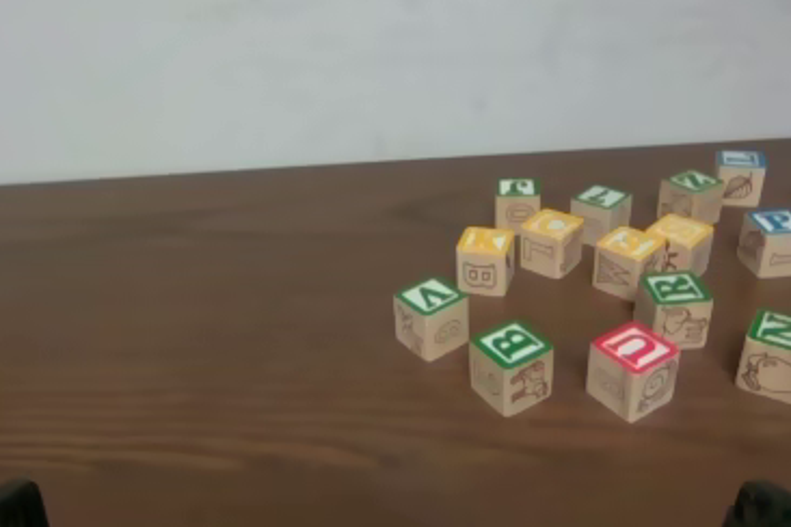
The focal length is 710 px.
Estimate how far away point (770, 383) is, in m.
0.329
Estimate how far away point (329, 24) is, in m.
0.565
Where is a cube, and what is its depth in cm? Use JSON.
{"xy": [431, 303], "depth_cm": 37.1}
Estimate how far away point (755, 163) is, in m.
0.485
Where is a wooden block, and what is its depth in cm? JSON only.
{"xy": [781, 348], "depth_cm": 31.9}
